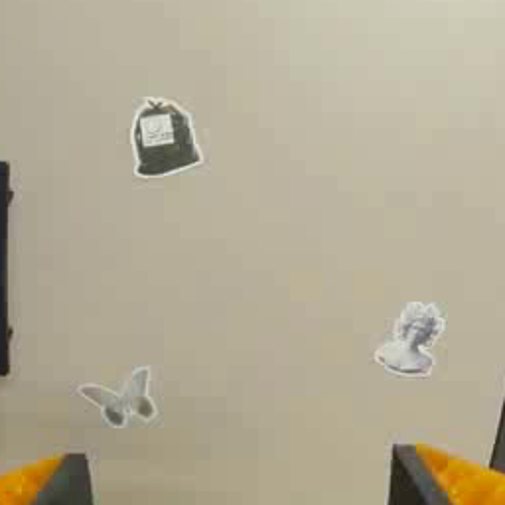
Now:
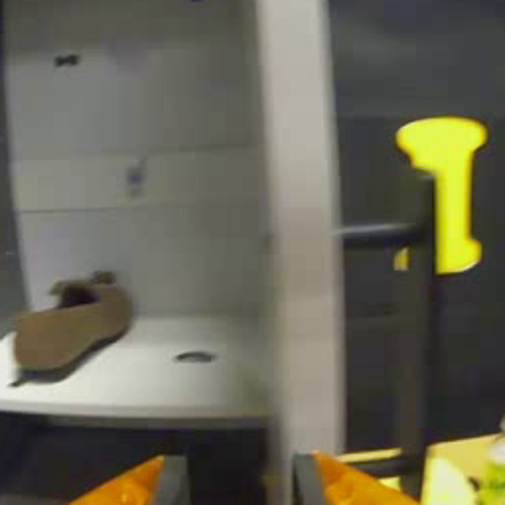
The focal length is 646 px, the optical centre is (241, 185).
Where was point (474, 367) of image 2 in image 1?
out of view
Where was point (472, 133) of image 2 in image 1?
out of view
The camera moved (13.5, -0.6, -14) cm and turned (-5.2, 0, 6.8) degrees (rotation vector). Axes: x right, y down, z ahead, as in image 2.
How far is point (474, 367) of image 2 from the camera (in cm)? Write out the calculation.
In image 1: out of view, so can't triangulate
Depth by eye: about 115.5 cm
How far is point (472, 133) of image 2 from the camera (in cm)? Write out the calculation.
In image 1: out of view, so can't triangulate
Depth by eye: about 109.9 cm
